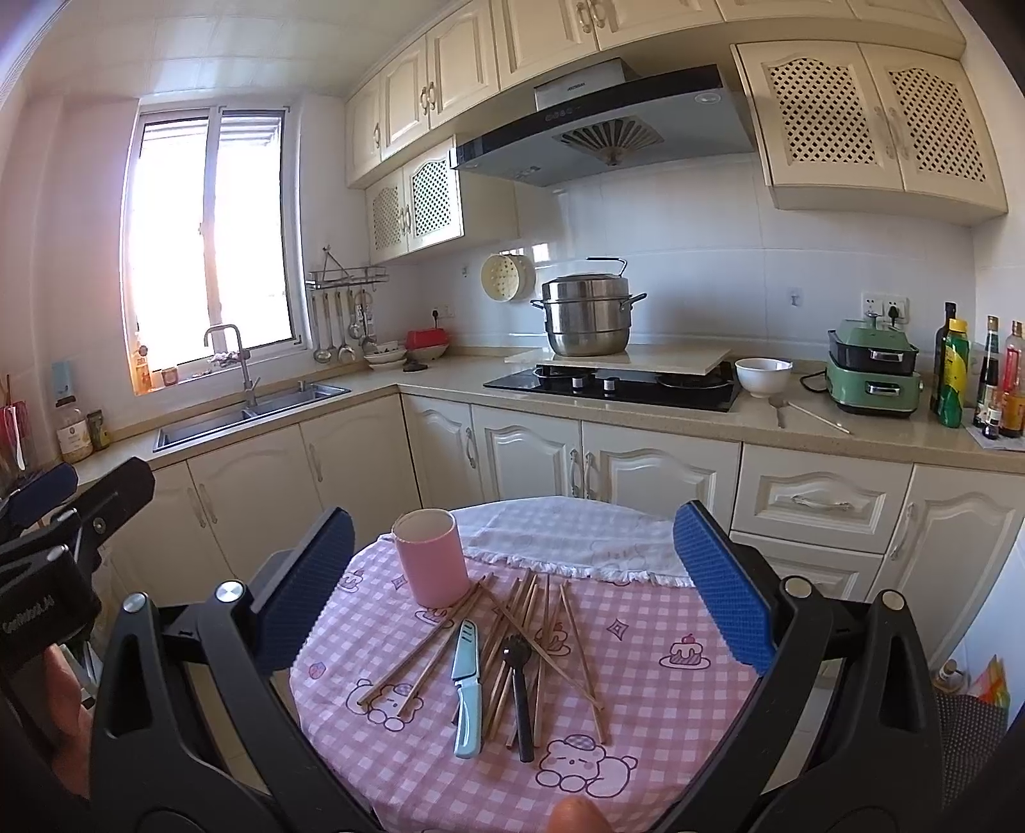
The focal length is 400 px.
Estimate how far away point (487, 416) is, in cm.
120.7
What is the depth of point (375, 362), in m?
1.851
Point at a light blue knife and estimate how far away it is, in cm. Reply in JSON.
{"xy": [465, 686], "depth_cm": 31.1}
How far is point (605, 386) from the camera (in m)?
1.030
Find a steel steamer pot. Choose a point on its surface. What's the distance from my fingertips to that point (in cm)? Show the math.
Where the fingertips would meet: pixel (519, 504), depth ~ 12.9 cm
Steel steamer pot: pixel (587, 314), depth ~ 114.8 cm
Forward = object depth - fingertip depth = 114.8 - 12.9 = 101.9 cm
Right of the fingertips ~ 20.9 cm
Down from the fingertips ~ -27.4 cm
Straight-line distance = sqrt(forward**2 + right**2 + down**2) = sqrt(101.9**2 + 20.9**2 + (-27.4)**2) = 107.6 cm
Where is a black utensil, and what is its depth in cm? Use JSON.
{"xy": [521, 691], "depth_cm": 30.6}
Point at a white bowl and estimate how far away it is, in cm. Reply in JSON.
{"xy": [762, 375], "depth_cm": 80.8}
